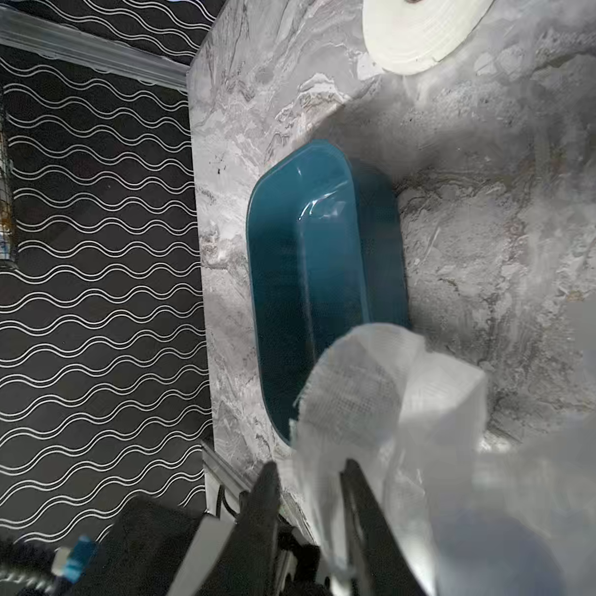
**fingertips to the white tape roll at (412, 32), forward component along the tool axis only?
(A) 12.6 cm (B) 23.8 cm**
B

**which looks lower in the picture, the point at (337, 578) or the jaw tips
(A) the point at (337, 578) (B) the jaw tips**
A

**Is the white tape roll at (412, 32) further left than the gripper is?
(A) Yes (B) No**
B

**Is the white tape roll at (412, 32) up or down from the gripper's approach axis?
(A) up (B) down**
A

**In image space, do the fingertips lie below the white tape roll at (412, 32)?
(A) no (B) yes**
B

